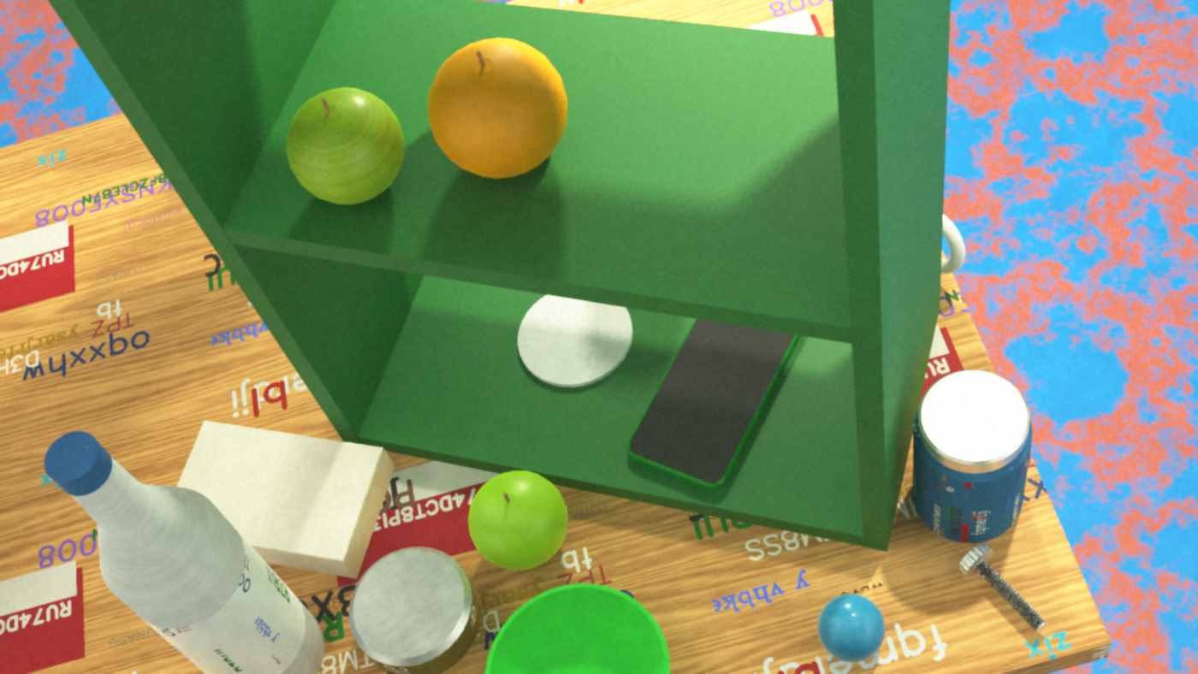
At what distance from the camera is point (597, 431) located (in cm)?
107.7

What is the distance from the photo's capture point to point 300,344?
100.4cm

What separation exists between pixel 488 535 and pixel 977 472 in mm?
320

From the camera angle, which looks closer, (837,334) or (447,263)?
(837,334)

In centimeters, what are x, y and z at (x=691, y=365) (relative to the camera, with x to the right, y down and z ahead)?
(6.6, 2.1, 108.2)

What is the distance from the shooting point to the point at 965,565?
0.976m

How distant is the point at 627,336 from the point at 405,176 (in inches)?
10.89

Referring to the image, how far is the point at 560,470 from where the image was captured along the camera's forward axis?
1065 mm

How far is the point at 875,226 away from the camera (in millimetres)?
698

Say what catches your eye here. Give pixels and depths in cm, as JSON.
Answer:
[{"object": "jar", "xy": [970, 456], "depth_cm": 90.8}, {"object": "box", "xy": [293, 493], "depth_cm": 107.4}]

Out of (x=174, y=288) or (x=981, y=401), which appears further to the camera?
(x=174, y=288)

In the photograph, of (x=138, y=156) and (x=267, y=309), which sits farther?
(x=138, y=156)

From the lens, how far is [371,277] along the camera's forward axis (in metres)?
1.089

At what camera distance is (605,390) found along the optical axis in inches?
43.05

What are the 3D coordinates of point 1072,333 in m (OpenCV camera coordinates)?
(0.645, -0.005, 2.059)

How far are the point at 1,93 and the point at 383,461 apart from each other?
1894 millimetres

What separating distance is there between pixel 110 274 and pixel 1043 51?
1573mm

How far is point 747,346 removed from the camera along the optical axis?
1.083m
